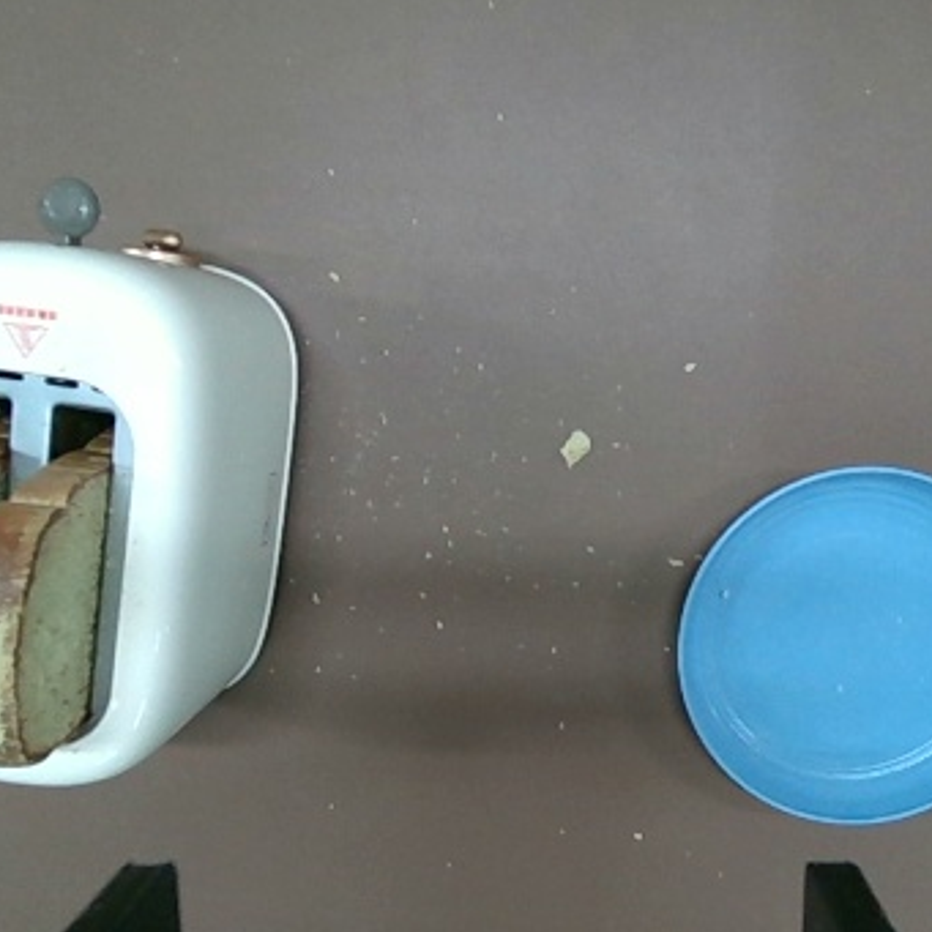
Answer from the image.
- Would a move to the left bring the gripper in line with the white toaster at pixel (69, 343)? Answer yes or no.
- yes
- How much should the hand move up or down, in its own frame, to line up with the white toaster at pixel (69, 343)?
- The up/down offset of the white toaster at pixel (69, 343) from the tool axis, in the end effector's frame, is 9.6 cm up.
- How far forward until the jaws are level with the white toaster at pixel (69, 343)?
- Projected onto the approach axis, the distance from the fingertips to the white toaster at pixel (69, 343) comes to 25.7 cm.
